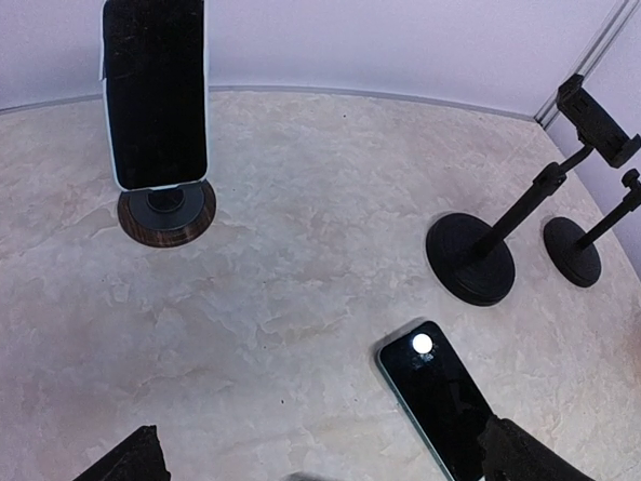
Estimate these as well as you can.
(1) For alignment with the phone stand at pixel (468, 254), what lateral step should the arm take?
Solution: About 15.7 cm to the right.
(2) What's the approach distance from the fingertips to the phone stand at pixel (468, 254)?
Solution: Estimated 28.4 cm.
